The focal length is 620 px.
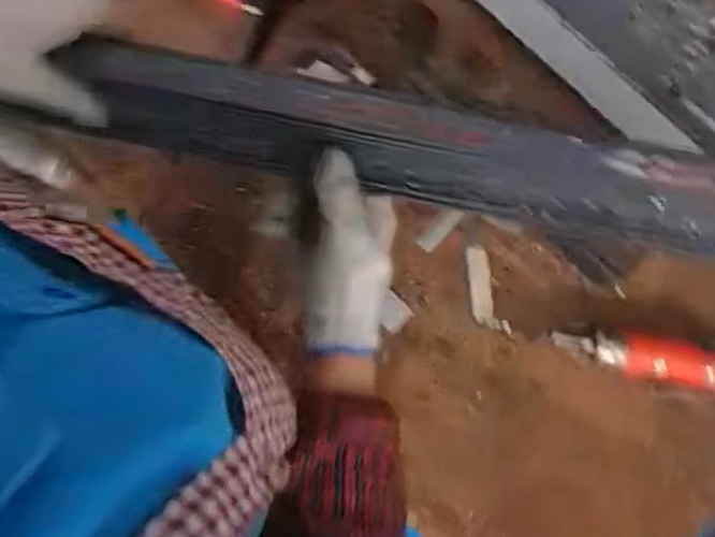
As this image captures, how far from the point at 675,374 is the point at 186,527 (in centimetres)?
51.1

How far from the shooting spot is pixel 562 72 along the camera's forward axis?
472 millimetres

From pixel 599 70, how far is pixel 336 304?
0.27 meters

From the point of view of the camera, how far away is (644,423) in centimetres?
61.2

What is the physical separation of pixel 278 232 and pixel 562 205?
0.30 m

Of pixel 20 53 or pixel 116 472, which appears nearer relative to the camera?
pixel 116 472

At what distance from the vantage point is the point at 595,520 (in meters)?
0.58

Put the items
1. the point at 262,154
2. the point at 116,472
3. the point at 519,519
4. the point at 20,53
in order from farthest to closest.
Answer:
1. the point at 519,519
2. the point at 262,154
3. the point at 20,53
4. the point at 116,472

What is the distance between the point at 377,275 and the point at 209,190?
28.0cm

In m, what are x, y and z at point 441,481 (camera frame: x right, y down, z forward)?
(0.079, 0.201, 0.580)

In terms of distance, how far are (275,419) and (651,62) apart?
0.38 metres

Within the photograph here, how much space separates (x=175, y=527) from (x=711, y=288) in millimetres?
684

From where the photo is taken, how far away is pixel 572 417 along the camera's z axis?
0.62m

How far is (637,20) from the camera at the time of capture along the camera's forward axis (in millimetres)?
470

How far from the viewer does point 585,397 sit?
24.62 inches

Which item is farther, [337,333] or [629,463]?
[629,463]

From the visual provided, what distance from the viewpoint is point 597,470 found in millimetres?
602

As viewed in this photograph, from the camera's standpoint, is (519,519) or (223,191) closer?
(519,519)

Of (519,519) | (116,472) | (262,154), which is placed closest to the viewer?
(116,472)

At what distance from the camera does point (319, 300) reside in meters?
0.42

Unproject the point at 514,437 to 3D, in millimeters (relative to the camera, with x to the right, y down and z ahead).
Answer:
(157, 168, 613)

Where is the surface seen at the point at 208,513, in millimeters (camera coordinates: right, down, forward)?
(-55, 90, 226)

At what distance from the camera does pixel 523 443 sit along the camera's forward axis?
0.61m
